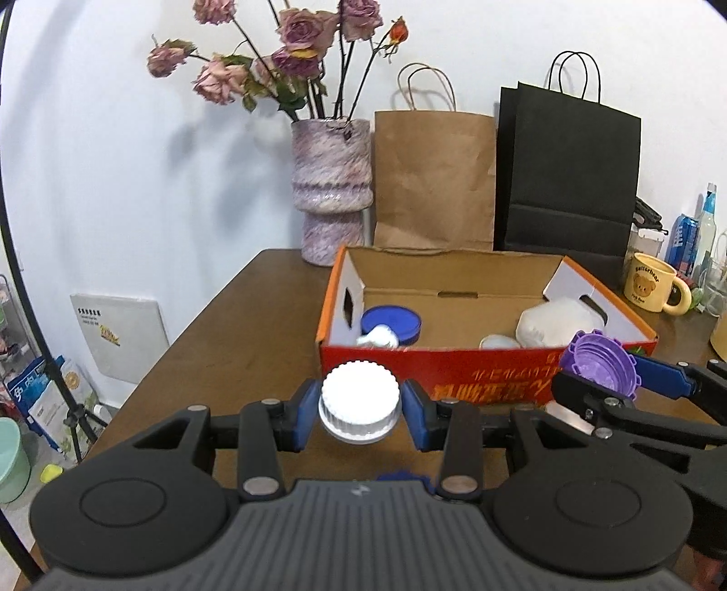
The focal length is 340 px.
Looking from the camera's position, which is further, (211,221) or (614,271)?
(211,221)

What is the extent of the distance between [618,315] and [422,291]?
0.867 feet

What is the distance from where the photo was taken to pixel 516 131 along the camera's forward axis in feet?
1.396

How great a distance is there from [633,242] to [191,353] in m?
0.723

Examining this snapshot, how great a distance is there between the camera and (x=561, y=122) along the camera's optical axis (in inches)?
15.98

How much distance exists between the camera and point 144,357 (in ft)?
2.832

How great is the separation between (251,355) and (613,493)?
341 mm

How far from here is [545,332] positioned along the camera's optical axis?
28.9cm

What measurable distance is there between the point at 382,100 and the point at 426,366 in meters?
0.487

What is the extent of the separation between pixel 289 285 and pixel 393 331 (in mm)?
204

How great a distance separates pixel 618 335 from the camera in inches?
11.62

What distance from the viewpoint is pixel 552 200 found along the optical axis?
1.513 feet

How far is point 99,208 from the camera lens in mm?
663

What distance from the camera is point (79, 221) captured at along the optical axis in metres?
0.685

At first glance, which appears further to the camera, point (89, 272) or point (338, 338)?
point (89, 272)

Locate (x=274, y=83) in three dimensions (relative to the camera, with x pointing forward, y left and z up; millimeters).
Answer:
(439, 138, 344)

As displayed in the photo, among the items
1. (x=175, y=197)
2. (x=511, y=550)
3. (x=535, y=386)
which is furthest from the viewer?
(x=175, y=197)

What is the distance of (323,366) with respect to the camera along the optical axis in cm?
24.9

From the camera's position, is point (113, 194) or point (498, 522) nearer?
point (498, 522)

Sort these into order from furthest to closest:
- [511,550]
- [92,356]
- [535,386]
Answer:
[92,356] → [535,386] → [511,550]

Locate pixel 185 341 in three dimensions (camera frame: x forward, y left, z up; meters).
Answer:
(0.360, 0.208, -0.045)

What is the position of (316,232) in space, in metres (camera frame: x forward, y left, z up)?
(0.535, 0.072, 0.114)

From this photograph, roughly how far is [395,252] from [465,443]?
376mm
